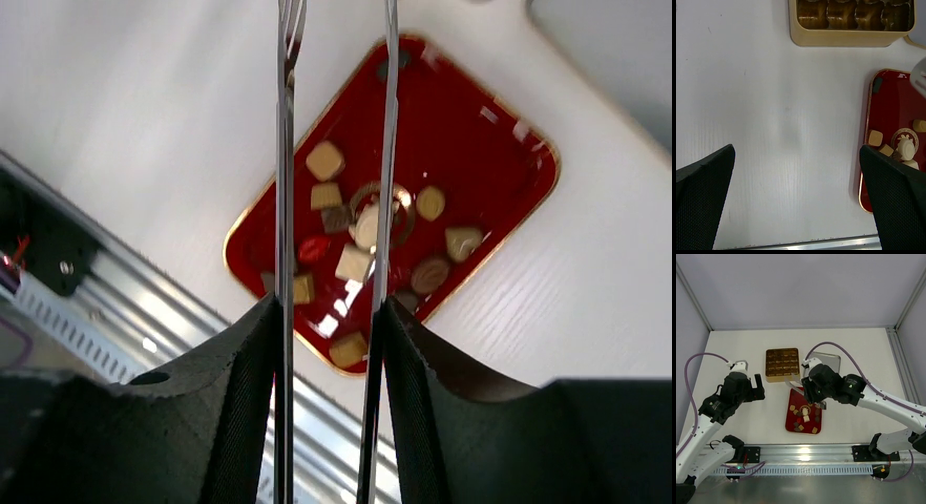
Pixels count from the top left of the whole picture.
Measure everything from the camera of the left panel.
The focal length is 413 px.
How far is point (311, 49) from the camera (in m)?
0.327
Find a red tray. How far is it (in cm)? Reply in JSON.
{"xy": [477, 142], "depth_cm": 31.1}
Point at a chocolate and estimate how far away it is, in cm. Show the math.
Location: (353, 264)
Endpoints: (340, 259), (371, 271)
Span in the image = sqrt((371 - 340)^2 + (271 - 259)^2) = 33 px
Actual span ≈ 2.7 cm
Depth = focal length * actual span / span in the image = 413 * 2.7 / 33 = 33.8 cm
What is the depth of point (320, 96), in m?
0.331
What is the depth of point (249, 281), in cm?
34.9
